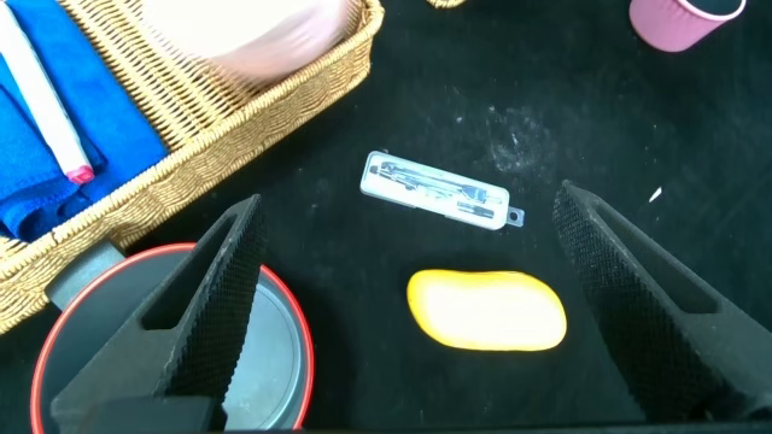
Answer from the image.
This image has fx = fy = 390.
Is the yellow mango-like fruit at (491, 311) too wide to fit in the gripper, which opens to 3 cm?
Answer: yep
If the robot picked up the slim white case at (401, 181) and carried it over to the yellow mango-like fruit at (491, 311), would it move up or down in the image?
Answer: down
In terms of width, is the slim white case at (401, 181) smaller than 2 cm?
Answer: nope
